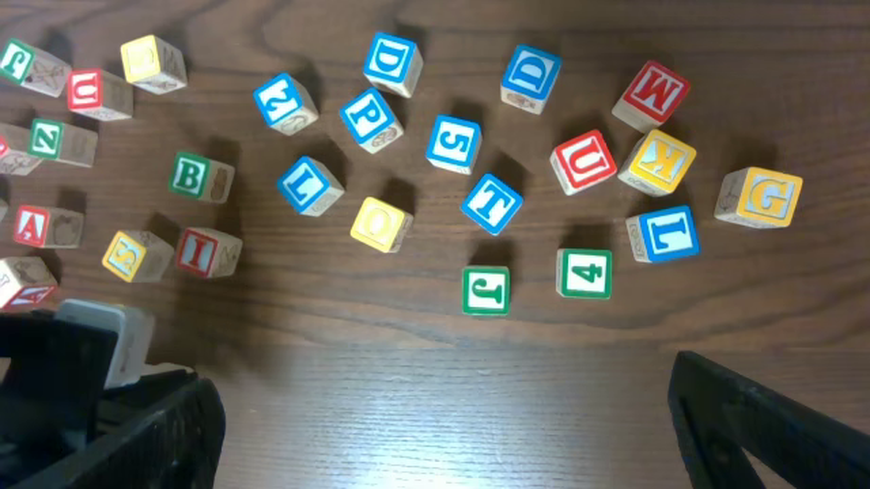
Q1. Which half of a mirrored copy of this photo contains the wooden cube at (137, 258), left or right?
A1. right

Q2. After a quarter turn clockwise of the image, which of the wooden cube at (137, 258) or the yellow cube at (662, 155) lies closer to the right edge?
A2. the yellow cube

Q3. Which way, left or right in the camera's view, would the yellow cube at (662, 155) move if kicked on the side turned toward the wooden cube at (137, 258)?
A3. right

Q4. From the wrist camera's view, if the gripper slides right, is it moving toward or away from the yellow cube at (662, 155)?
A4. toward

